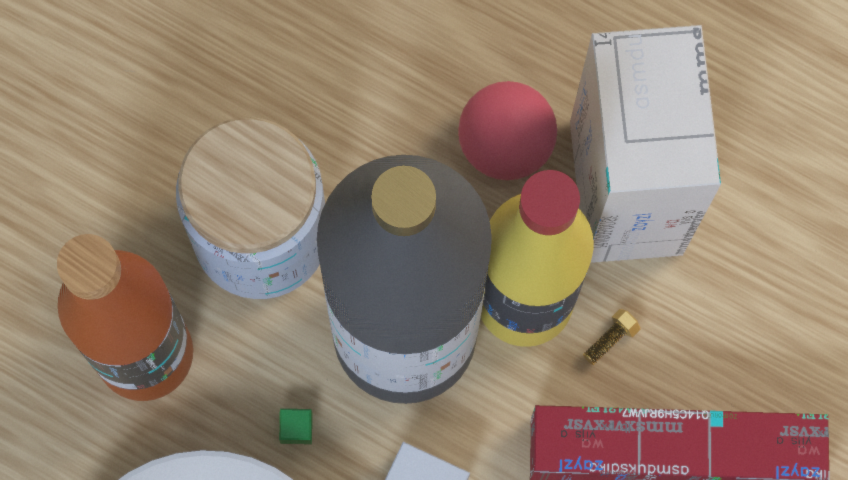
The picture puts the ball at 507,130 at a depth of 1.23 metres.
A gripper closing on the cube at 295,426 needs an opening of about 0.02 metres.
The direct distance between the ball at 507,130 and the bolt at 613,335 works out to 0.14 metres.
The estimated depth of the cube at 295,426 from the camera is 1.22 metres.
